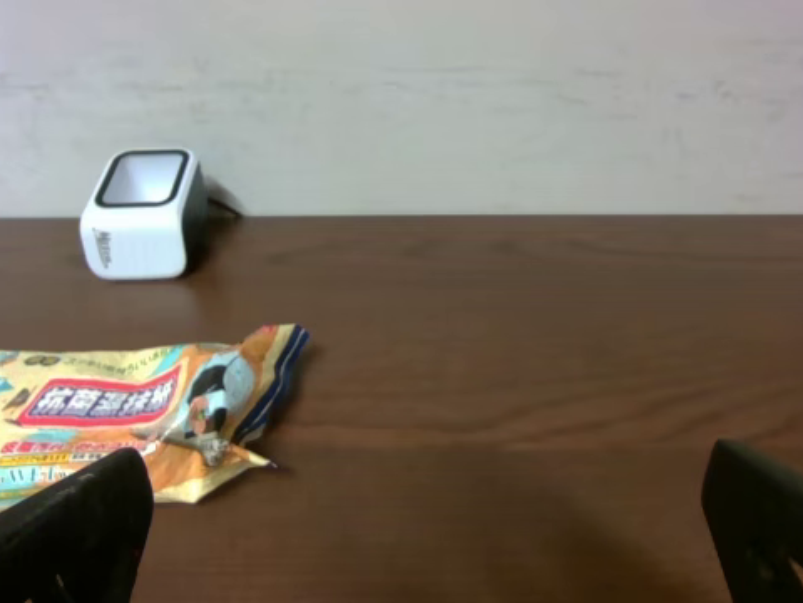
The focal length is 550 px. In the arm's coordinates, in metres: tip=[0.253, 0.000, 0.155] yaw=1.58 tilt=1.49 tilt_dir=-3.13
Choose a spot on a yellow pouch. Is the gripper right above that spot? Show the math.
Yellow pouch: pixel (72, 417)
Spot straight below the gripper: below the picture
Gap right in the picture ≈ -0.192 m
Gap up in the picture ≈ 0.157 m
Picture right, in the arm's axes = (cos(yaw), sin(yaw)) = (cos(1.58), sin(1.58)) = (-0.009, 1.000)
Picture up, in the arm's axes = (-sin(yaw), cos(yaw)) = (-1.000, -0.009)
Move = gap right × picture right + gap up × picture up = -0.192 × (-0.009, 1.000) + 0.157 × (-1.000, -0.009) = (-0.155, -0.193) m
New position = tip + move = (0.253, 0.000) + (-0.155, -0.193) = (0.098, -0.193) m
Length of the move = √((-0.155)² + (-0.193)²) = 0.248 m
Lined up (within 0.02 m)? 0.248 ≥ 0.02, so no
